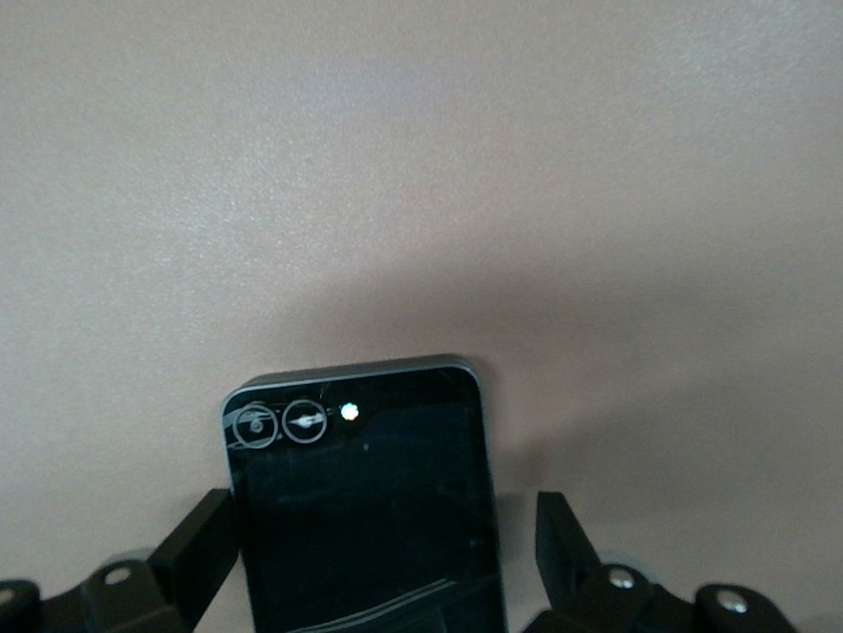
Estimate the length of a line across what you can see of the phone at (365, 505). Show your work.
Actual size ≈ 7.0 cm
Edges: (241, 519), (493, 492)
Size in the image = √((493 - 241)² + (519 - 492)²) = 253 px
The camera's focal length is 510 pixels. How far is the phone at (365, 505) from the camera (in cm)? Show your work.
Distance = focal length · actual size / size in the image = 510 · 7.0 / 253 = 14.1 cm
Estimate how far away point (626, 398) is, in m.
0.154
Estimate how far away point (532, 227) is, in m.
0.148
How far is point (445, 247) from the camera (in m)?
0.148
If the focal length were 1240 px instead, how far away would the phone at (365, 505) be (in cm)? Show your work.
Distance = focal length · actual size / size in the image = 1240 · 7.0 / 253 = 34.3 cm
